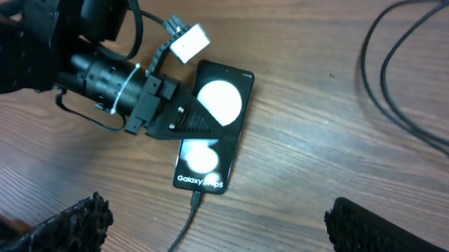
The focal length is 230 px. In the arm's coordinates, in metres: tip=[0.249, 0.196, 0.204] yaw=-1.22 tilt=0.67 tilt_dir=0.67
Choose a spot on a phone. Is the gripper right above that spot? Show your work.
Phone: pixel (223, 83)
Going straight down, the gripper lands at: (261, 183)
Gap right in the image ≈ -0.045 m
Gap up in the image ≈ 0.128 m
Image right, in the arm's axes = (cos(yaw), sin(yaw)) = (cos(-1.22), sin(-1.22)) = (0.344, -0.939)
Image up, in the arm's axes = (-sin(yaw), cos(yaw)) = (0.939, 0.344)
Move = gap right × image right + gap up × image up = -0.045 × (0.344, -0.939) + 0.128 × (0.939, 0.344) = (0.105, 0.086) m
New position = tip + move = (0.249, 0.196) + (0.105, 0.086) = (0.354, 0.282) m
Length of the move = √(0.105² + 0.086²) = 0.136 m
Lined up (within 0.02 m)? 0.136 ≥ 0.02, so no
